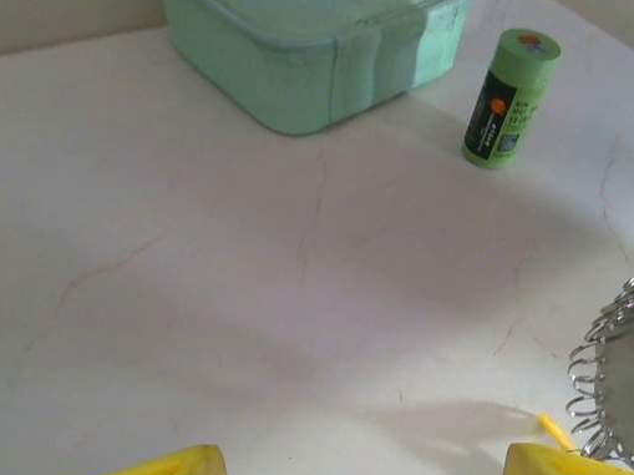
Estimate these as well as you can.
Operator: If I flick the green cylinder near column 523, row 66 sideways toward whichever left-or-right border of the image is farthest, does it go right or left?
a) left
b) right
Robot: a) left
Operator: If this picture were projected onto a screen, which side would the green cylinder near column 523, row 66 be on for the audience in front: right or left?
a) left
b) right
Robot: b) right
